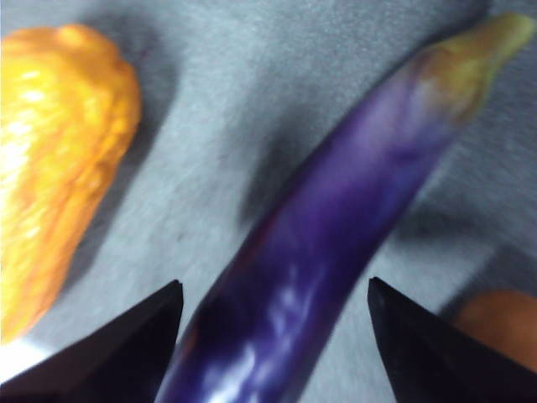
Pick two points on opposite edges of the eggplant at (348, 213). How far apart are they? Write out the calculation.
Actual size ≈ 3.7 cm
Endpoints: (293, 178), (384, 237)
Size in the image = √((384 − 293)² + (237 − 178)²) = 108 px
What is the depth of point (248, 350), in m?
0.100
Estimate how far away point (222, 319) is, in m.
0.103
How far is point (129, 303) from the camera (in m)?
0.172
